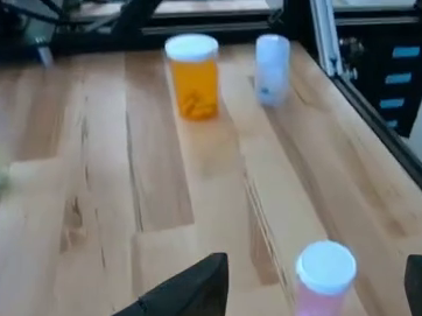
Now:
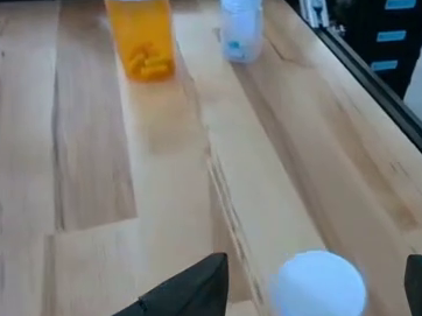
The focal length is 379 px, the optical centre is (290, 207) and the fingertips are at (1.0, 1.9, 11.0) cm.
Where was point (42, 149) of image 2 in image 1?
[122, 171]
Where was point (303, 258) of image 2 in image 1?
[316, 244]
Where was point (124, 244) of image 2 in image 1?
[186, 242]
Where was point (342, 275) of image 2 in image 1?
[340, 256]
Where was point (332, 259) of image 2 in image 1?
[336, 249]
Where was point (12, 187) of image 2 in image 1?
[103, 198]
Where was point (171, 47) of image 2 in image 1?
[216, 93]
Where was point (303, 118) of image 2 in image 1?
[319, 151]
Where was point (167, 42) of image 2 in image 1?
[213, 91]
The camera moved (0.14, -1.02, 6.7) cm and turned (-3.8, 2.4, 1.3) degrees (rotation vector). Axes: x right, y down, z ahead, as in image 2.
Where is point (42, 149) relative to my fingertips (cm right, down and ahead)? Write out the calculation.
Match in image 1: (122, 171)
Lens distortion: small
With the camera's turn undone = (122, 171) rotated by (3.8, -2.4, -1.3) degrees = (100, 149)
Disparity in x = 100 - 42 = 58 px
Pixels from centre = 100 - 290 = -190 px
Depth = (focal length * move right - pixels from centre * move ahead) / disparity = (379 * 0.14 - (-190) * 6.7) / 58 = (53.06 - (-1273)) / 58 = 1326.06 / 58 = 22.9 cm
Right of the camera ≈ -15.2 cm
Down from the camera ≈ -3.5 cm
From the fingertips = (right, down, depth) - fingertips = (-15.2, -3.5, 22.9) - (1.0, 1.9, 11.0) = (-16.2, -5.4, 11.9) cm
Would closing now pinch that exact spot? no
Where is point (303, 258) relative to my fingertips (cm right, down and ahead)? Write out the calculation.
Match in image 1: (316, 244)
Lens distortion: small
With the camera's turn undone = (316, 244) rotated by (3.8, -2.4, -1.3) degrees = (301, 218)
Disparity in y = 218 - 258 = -40 px
Pixels from centre = 218 - 207 = 11 px
Depth = (focal length * move down - pixels from centre * move ahead) / disparity = (379 * (-1.02) - 11 * 6.7) / (-40) = (-386.58 - 73.7) / (-40) = -460.28 / (-40) = 11.5 cm
Right of the camera = (x - centre x) * depth / focal length = (303 - 290) * 11.5 / 379 = 0.4 cm
Down from the camera = (y - centre y) * depth / focal length = (258 - 207) * 11.5 / 379 = 1.5 cm
From the fingertips = (right, down, depth) - fingertips = (0.4, 1.5, 11.5) - (1.0, 1.9, 11.0) = (-0.6, -0.4, 0.5) cm
Would closing now pinch that exact spot? maybe
